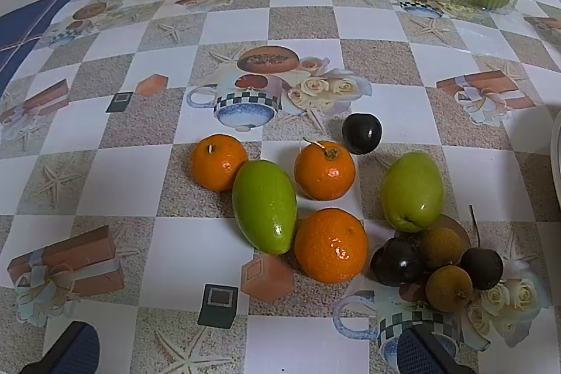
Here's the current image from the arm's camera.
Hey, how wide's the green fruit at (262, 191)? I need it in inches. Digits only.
1.3

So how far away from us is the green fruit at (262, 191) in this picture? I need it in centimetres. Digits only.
19.0

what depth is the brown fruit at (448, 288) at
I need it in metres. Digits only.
0.163

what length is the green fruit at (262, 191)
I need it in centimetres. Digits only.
5.2

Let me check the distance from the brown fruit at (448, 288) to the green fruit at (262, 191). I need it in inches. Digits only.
4.4

